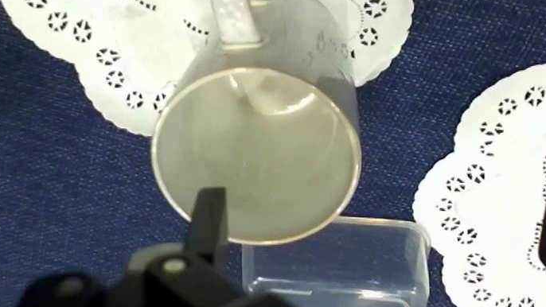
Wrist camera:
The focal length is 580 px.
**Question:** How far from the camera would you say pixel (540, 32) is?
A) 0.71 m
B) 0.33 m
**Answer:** B

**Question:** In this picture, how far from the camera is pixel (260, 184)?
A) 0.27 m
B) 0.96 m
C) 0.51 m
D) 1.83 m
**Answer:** A

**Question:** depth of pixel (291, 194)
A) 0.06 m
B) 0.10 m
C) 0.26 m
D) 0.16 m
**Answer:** C

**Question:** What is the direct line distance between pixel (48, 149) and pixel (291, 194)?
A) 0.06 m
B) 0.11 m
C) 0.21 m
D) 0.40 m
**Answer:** C

